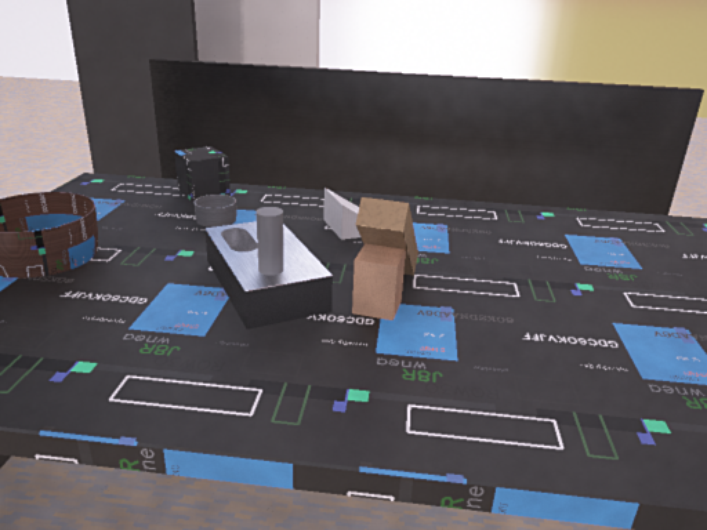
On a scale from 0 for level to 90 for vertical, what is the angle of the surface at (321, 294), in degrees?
90

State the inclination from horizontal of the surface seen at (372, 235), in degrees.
43

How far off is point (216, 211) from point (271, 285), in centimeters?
28

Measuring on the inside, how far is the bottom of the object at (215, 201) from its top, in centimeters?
2

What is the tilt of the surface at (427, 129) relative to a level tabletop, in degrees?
90

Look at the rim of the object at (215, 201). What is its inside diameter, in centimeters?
6

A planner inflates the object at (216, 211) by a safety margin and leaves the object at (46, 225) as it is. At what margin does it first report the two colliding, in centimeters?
14

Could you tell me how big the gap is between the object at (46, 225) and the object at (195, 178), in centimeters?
18

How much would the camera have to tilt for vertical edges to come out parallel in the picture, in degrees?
26

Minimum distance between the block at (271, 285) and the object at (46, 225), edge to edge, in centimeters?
14

